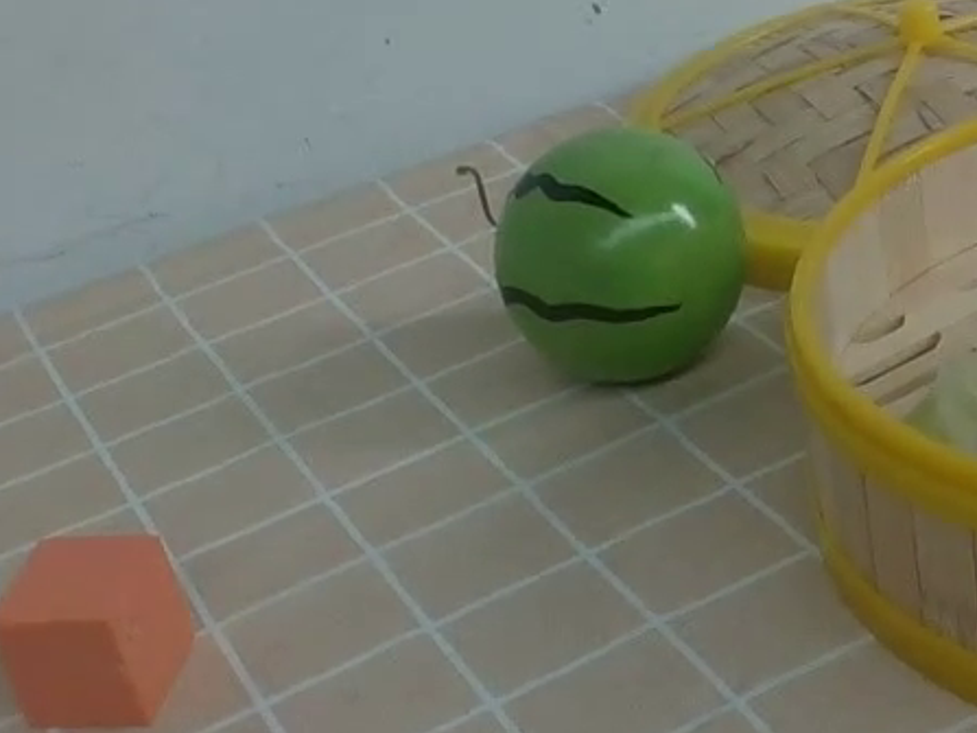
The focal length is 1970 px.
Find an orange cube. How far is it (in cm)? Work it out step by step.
Location: (88, 624)
Opposite edges: (89, 536), (96, 726)
Size in the image = sqrt((96 - 89)^2 + (726 - 536)^2) = 190 px
Actual size: about 4.9 cm
Depth = focal length * actual size / size in the image = 1970 * 4.9 / 190 = 50.8 cm
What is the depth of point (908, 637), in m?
0.47
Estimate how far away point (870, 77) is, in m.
0.67
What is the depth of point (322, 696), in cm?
50.3
